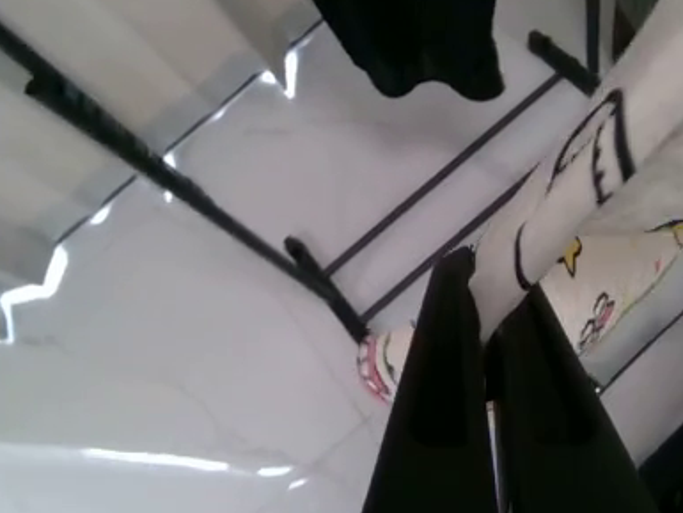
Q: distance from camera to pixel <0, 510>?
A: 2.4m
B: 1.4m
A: B
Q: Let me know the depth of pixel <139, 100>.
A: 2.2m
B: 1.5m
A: B
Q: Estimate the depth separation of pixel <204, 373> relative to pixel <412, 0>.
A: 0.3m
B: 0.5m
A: B
